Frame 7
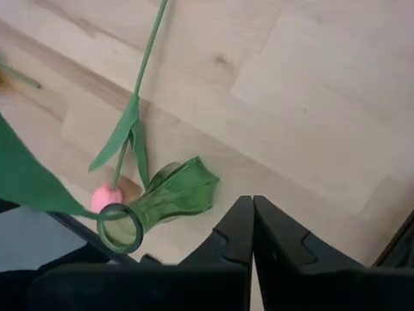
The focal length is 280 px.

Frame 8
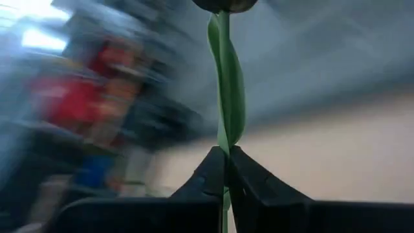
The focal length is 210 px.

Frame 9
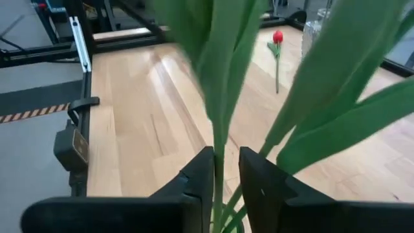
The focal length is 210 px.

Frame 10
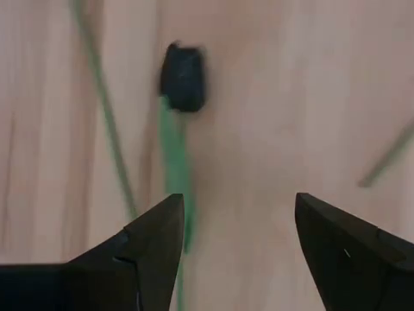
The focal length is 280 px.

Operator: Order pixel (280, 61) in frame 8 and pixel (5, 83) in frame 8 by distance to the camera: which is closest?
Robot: pixel (280, 61) in frame 8
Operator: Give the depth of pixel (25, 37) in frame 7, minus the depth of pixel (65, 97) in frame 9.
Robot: -1.510 m
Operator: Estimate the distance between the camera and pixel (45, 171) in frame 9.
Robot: 1.246 m
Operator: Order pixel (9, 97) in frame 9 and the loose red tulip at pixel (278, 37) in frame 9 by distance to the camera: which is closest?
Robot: the loose red tulip at pixel (278, 37) in frame 9
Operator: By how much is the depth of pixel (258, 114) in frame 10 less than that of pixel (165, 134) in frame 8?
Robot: 2.176 m
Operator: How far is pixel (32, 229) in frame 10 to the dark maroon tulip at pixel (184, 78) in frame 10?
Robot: 0.171 m
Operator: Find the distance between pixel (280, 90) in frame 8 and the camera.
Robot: 1.601 m
